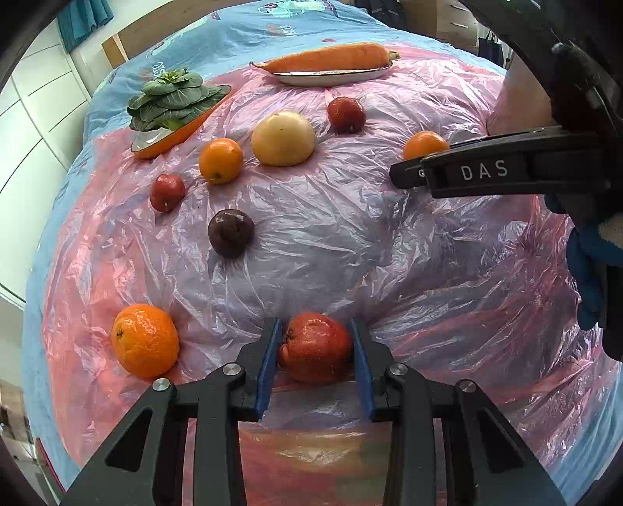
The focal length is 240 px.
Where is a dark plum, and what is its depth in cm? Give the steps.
Pixel: (230, 232)
Endpoints: (215, 251), (245, 213)
Apparent span = sqrt((245 - 215)^2 + (251 - 213)^2) = 48 px
True span ≈ 2.9 cm
Distance from the camera = focal length * true span / apparent span = 240 * 2.9 / 48 = 14.5 cm
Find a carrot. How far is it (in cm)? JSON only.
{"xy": [331, 57], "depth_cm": 24.4}
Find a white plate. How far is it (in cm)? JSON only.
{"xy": [331, 77], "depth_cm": 23.3}
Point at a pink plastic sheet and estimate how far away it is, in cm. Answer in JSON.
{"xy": [350, 241], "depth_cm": 13.0}
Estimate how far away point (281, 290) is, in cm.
12.3
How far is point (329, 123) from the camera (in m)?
0.191
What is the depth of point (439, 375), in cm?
9.1
